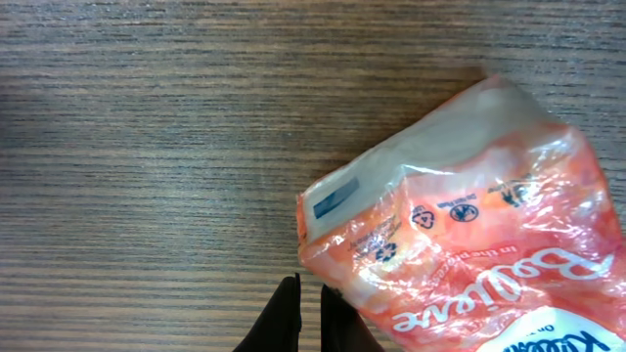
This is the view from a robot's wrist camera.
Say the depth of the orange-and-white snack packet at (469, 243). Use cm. About 5.9 cm from the camera.
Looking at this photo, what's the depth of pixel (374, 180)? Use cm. 6.3 cm, roughly.
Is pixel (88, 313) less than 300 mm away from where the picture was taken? yes
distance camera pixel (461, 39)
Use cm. Its depth is about 6.3 cm.
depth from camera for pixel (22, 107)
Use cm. Depth: 7.6 cm.
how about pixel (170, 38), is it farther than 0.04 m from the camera yes
